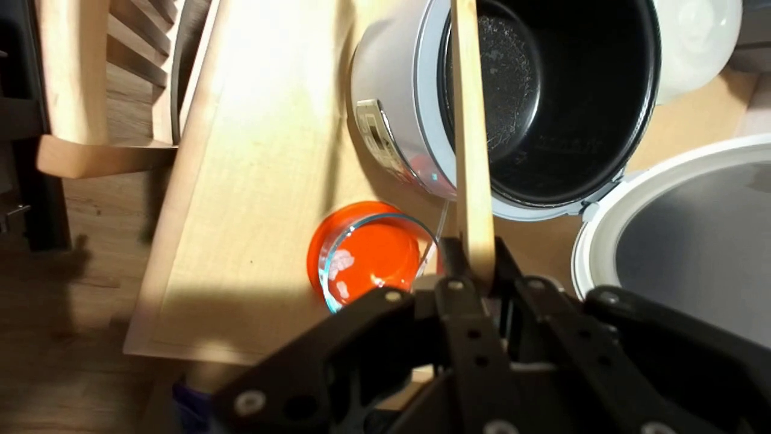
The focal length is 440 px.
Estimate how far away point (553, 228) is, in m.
0.745
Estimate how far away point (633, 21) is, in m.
0.447
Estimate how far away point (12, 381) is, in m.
1.243
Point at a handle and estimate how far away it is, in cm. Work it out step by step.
Location: (473, 132)
Edges: (455, 143), (486, 140)
Span in the image = √((486 − 455)² + (143 − 140)²) = 31 px
Physical span ≈ 1.2 cm
Depth = focal length × physical span ÷ span in the image = 440 × 1.2 ÷ 31 = 17.0 cm
